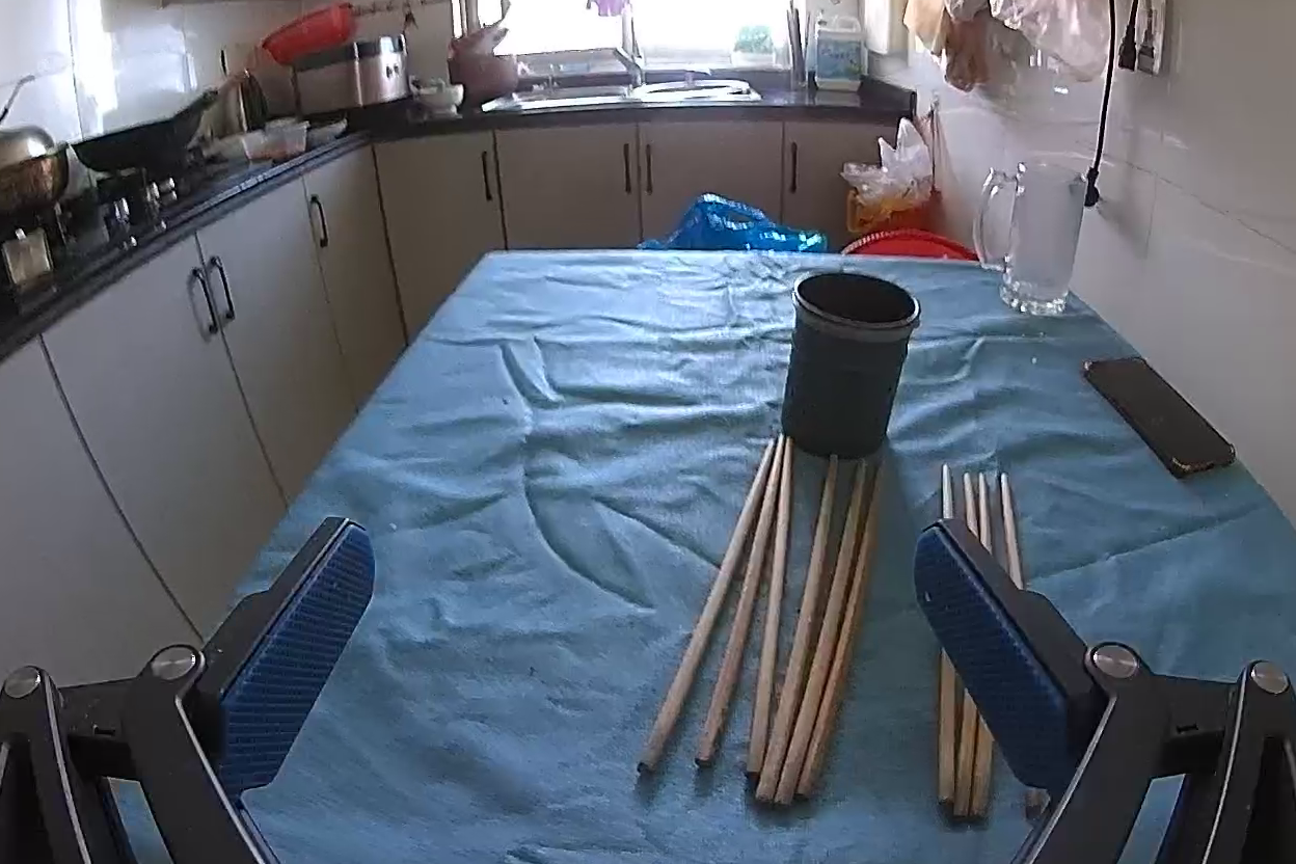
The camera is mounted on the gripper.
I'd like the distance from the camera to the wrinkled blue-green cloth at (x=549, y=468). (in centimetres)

I'd estimate 40.1 cm.

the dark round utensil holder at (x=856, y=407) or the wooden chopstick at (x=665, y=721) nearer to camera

Should be the wooden chopstick.

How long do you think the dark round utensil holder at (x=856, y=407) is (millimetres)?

Best guess, 125 mm.

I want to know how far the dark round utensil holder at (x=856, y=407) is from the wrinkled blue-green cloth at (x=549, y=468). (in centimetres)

It's about 19.8 cm.

